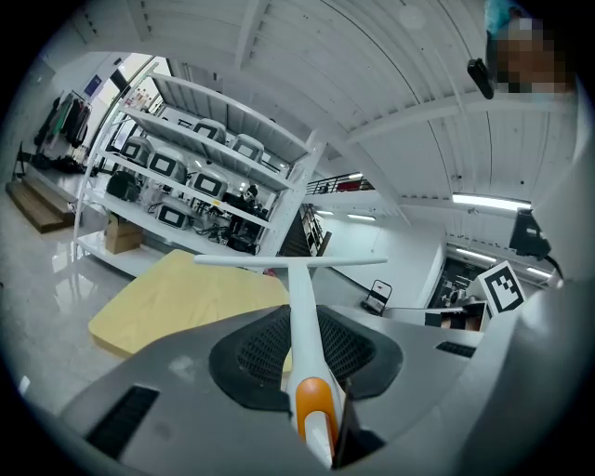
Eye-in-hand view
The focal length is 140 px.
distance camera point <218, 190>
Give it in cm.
Approx. 109 cm
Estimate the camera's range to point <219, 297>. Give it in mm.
Approx. 406 mm
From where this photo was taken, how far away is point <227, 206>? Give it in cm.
Approx. 100 cm
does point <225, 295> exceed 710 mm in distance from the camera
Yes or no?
No
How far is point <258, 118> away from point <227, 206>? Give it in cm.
Approx. 80 cm
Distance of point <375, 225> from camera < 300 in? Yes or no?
Yes
